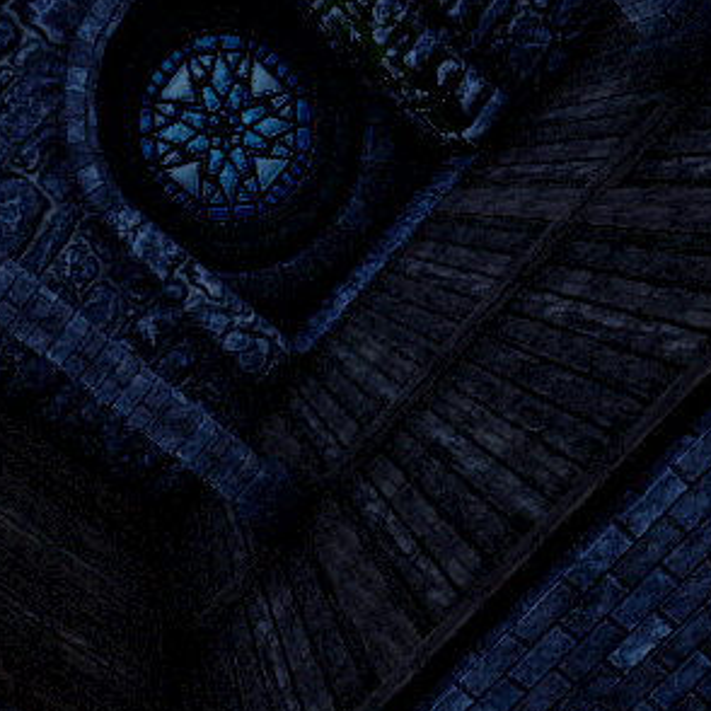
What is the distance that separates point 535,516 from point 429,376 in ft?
6.98

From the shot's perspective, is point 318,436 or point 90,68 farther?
point 90,68

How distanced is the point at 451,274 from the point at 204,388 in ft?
9.93

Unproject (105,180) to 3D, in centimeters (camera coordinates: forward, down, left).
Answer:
(773, -174, 255)

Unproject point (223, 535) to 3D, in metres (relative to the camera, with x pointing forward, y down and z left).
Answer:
(7.10, 1.73, 1.26)

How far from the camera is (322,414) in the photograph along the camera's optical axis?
7267 mm

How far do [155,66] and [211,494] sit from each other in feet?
15.8

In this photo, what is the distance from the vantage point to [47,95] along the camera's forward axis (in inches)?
296

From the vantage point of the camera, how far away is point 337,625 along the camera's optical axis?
15.7 feet

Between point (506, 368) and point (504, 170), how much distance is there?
3.21 meters

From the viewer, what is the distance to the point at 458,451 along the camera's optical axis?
516cm

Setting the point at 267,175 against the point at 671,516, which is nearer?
the point at 671,516

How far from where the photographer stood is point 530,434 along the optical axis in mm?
4734

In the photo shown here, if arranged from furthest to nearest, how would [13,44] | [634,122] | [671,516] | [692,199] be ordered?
1. [13,44]
2. [634,122]
3. [692,199]
4. [671,516]

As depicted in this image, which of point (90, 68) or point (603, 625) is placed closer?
point (603, 625)

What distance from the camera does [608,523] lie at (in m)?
3.96

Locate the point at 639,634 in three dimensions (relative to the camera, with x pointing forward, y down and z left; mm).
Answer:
(4137, 1467, -1441)

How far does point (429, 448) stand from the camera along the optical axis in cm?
547

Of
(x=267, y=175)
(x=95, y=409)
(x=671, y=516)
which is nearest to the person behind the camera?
(x=671, y=516)

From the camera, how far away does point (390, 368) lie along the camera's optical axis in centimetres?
682

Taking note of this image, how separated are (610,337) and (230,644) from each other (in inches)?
133

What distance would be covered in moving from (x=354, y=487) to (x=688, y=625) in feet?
7.99

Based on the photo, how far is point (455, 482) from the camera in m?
4.93
